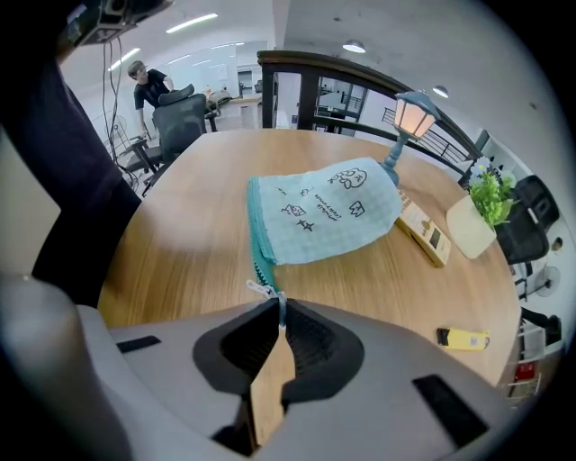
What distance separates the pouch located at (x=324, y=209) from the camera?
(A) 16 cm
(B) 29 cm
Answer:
A
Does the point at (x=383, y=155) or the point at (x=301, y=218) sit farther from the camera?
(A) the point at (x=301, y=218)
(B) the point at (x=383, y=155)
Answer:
B
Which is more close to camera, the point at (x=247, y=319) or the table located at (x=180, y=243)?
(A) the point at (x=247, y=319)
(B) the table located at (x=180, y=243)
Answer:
A
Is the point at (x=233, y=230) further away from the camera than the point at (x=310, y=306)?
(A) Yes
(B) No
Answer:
A
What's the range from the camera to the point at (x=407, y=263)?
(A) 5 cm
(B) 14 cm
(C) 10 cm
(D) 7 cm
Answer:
B
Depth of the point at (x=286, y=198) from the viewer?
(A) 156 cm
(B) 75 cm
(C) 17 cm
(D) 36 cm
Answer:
C
